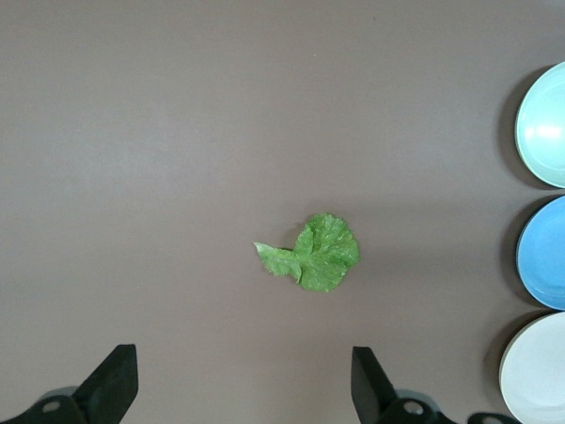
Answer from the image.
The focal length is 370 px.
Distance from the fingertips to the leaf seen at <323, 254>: 448 mm.
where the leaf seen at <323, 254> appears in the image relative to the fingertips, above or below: Above.
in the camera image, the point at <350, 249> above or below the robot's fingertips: Above.
